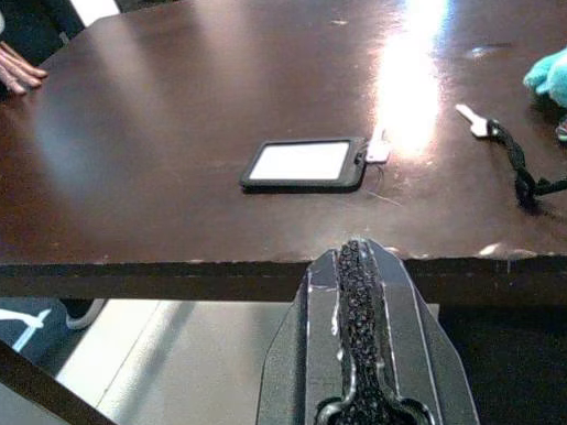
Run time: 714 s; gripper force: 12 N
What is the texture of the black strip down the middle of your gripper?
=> Rough and speckled
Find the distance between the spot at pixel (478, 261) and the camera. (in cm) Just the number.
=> 26.5
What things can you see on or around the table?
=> Badge-like item, key, black cord, teal object, a hand
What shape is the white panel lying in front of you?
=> Rectangular
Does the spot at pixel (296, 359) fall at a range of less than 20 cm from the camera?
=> yes
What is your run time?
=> My run time is 714 s.
